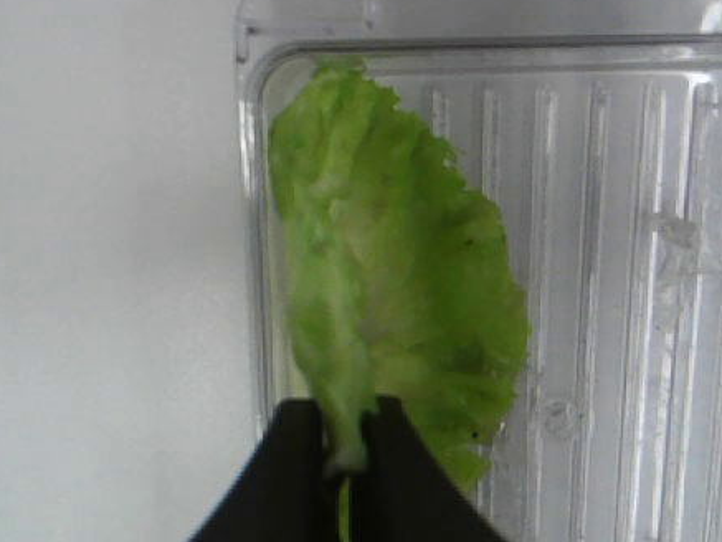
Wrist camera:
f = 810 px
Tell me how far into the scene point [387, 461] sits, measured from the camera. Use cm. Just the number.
9.9

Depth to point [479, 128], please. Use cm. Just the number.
17.5

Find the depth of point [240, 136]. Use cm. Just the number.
17.0

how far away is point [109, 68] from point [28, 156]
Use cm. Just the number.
2.5

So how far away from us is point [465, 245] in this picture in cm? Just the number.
17.0

